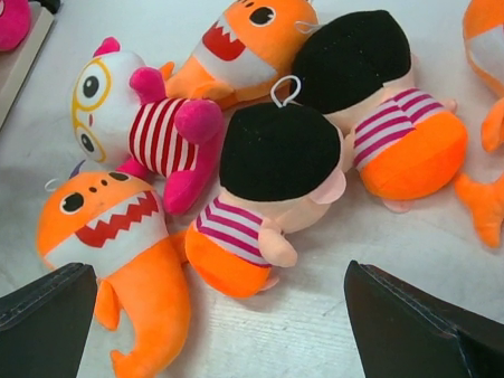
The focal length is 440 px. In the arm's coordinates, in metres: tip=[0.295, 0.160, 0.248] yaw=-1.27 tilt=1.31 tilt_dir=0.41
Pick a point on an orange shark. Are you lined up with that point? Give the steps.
Orange shark: pixel (102, 220)
Where the gripper would land if lowered straight down: (326, 350)
Offset right in the picture ≈ -0.174 m
Offset up in the picture ≈ 0.108 m
Picture right, in the arm's axes = (cos(yaw), sin(yaw)) = (cos(-1.27), sin(-1.27)) = (0.296, -0.955)
Picture up, in the arm's axes = (-sin(yaw), cos(yaw)) = (0.955, 0.296)
Move = offset right × picture right + offset up × picture up = -0.174 × (0.296, -0.955) + 0.108 × (0.955, 0.296) = (0.052, 0.198) m
Goal = tip + move = (0.295, 0.160) + (0.052, 0.198) = (0.347, 0.358) m
Length of the move = √(0.052² + 0.198²) = 0.205 m
Lined up (within 0.02 m)? 0.205 ≥ 0.02, so no
